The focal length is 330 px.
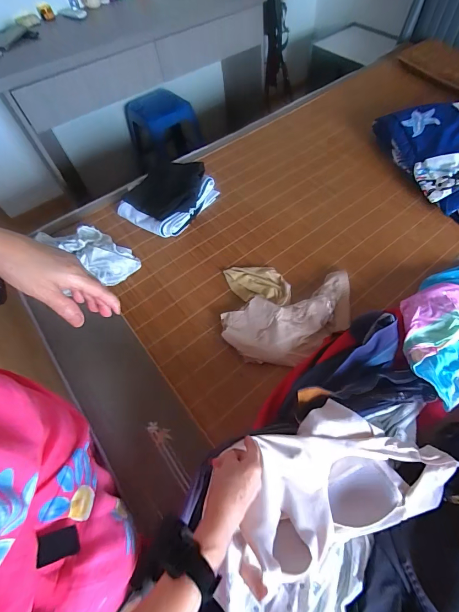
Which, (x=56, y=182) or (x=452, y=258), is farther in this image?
(x=56, y=182)

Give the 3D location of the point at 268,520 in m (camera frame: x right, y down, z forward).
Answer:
(0.056, 0.286, 0.456)

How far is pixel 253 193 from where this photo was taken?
1.065 metres

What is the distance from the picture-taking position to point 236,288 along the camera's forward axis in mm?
868

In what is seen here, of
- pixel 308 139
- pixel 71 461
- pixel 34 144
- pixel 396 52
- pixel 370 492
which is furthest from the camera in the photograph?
pixel 34 144

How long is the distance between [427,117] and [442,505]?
42.87 inches

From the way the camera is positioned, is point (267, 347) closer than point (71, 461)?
No

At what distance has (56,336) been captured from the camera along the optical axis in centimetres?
86.2

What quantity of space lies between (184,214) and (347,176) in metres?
0.572

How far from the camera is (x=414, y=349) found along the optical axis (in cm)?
64.8

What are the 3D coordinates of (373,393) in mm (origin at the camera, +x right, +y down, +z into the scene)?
(282, 168, 623)

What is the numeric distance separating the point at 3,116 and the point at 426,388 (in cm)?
235.7

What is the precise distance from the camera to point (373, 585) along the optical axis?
18.73 inches

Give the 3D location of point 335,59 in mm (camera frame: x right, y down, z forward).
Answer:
(684, -1577, 1934)

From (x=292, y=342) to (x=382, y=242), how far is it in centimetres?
42.5

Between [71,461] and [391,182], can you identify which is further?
[391,182]

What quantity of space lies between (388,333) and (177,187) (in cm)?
75.1

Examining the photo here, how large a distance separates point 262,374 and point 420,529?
37.3 centimetres

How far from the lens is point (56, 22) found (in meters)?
1.650

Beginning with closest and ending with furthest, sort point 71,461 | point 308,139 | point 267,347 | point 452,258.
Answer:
1. point 71,461
2. point 267,347
3. point 452,258
4. point 308,139

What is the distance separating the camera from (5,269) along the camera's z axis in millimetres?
347

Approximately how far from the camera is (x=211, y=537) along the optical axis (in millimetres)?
376

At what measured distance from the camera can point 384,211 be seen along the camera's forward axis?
951 mm
